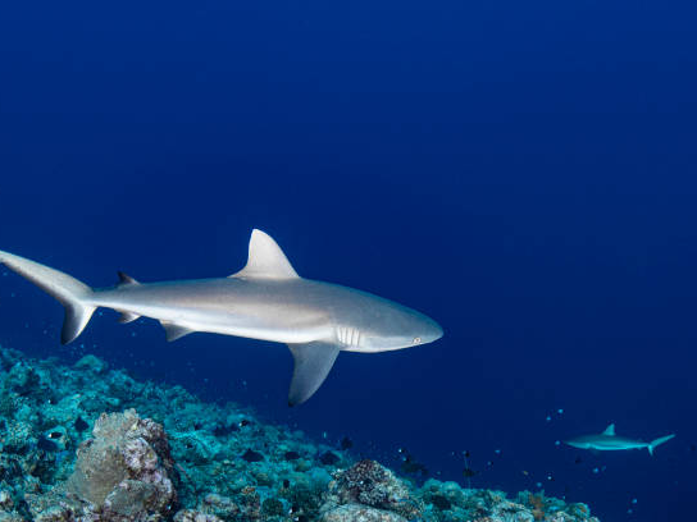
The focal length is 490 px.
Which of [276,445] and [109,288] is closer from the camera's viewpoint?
[109,288]

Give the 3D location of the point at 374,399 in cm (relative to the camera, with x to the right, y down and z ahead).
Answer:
(284, 1519, 5315)

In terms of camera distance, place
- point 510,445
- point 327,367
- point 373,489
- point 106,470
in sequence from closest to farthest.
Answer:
point 106,470
point 373,489
point 327,367
point 510,445

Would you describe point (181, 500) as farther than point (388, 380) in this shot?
No

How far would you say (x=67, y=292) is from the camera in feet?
17.7

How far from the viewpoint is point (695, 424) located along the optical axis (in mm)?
69376

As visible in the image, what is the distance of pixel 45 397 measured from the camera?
9.97 meters

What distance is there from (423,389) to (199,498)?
59.4 meters

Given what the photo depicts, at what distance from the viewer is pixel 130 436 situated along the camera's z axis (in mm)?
3718

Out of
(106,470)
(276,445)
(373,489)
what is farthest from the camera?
(276,445)

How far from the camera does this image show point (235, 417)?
1354 cm

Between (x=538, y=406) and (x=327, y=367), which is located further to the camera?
(x=538, y=406)

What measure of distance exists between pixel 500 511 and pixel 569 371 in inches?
3118

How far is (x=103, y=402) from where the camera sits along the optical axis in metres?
9.80

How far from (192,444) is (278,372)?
46.4 m

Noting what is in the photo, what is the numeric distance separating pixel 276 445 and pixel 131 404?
3.58 metres

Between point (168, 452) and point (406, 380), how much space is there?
191 ft

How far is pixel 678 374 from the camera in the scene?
7775 centimetres

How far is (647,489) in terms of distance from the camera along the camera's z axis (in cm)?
4478

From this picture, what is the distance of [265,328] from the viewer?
18.3 feet

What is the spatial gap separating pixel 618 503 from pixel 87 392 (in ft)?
137

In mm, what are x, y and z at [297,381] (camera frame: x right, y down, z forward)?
(-565, 1351, 5393)

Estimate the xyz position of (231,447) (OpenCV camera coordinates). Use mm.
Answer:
(-2031, 3233, 8354)
